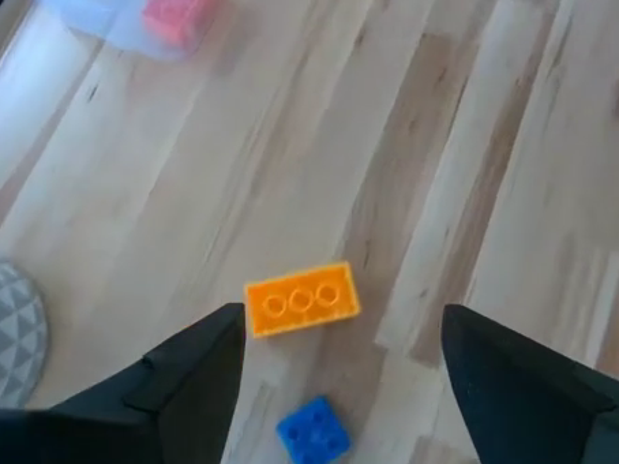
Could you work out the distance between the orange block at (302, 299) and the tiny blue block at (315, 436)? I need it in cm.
approximately 7.7 centimetres
